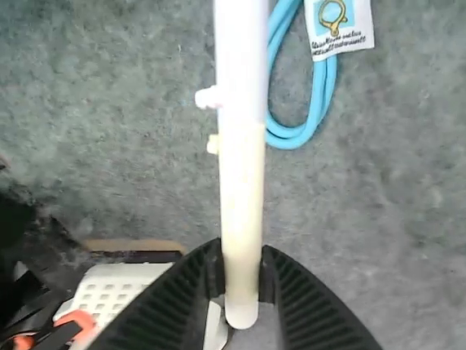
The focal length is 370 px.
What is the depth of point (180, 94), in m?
0.189
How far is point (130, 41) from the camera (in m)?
0.179
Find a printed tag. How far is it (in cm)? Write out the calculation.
Pixel: (339, 24)
Opposite edges: (308, 31), (372, 23)
Span in the image = sqrt((372 - 308)^2 + (31 - 23)^2) = 64 px
Physical span ≈ 3.1 cm
Distance = focal length * physical span / span in the image = 370 * 3.1 / 64 = 17.9 cm
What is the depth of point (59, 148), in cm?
20.2
